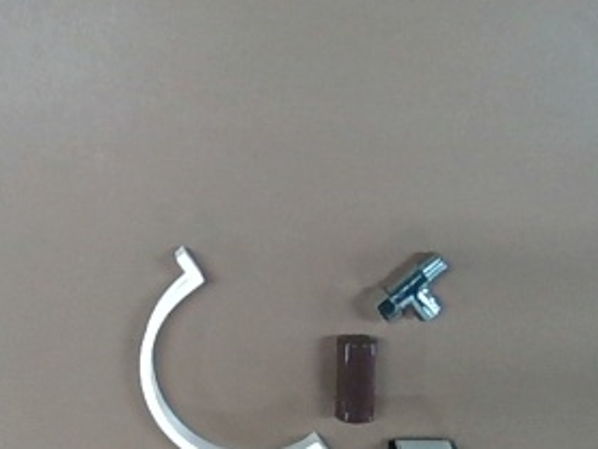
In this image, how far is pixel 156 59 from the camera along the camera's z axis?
0.599m

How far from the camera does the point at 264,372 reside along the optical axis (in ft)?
2.068

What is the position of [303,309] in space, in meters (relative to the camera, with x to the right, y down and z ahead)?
(0.002, 0.064, 0.628)

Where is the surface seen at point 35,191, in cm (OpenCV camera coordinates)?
(-19.4, -2.5, 60.1)

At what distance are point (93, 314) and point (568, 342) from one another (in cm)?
35.5

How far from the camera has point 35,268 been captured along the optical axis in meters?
0.607

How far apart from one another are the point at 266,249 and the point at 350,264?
6.3 centimetres

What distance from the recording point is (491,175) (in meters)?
0.629

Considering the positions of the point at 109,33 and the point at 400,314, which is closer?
the point at 109,33

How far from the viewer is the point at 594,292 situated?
2.118 feet

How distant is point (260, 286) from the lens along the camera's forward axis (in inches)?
24.53

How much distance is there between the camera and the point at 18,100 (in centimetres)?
59.3

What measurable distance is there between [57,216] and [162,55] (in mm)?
140

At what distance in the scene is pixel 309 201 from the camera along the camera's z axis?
61.9cm

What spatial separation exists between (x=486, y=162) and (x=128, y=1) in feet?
0.920

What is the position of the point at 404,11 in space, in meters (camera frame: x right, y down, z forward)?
(0.071, -0.147, 0.611)

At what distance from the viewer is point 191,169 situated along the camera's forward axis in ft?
1.998

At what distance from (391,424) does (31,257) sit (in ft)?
0.987

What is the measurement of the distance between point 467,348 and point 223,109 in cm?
25.4
